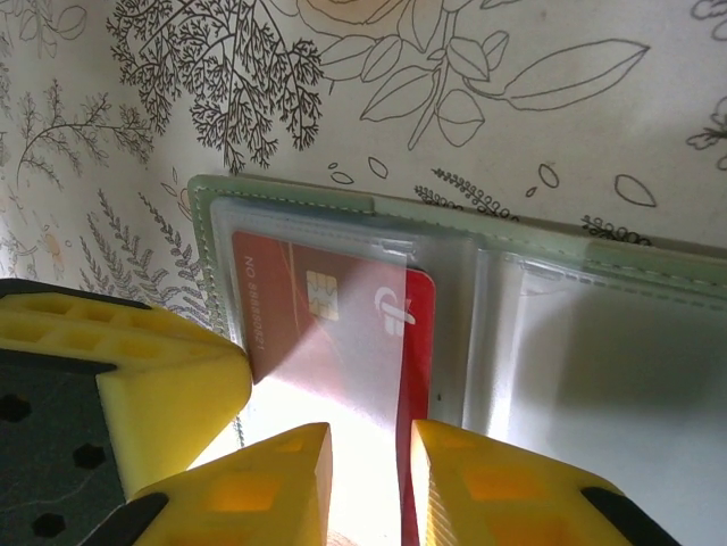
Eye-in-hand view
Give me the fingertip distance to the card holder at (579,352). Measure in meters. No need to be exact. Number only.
0.05

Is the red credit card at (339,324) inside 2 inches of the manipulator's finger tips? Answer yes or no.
yes

